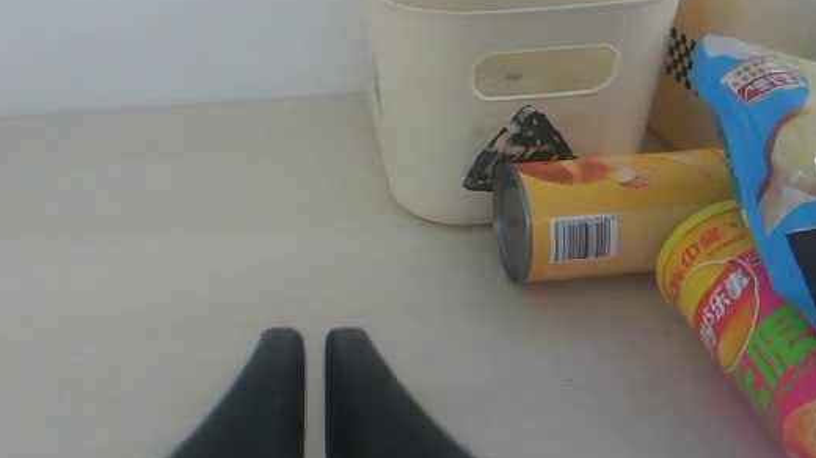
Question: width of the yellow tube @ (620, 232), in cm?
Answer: 6 centimetres.

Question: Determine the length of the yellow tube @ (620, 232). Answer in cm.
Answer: 11 centimetres.

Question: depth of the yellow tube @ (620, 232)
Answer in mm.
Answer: 404 millimetres.

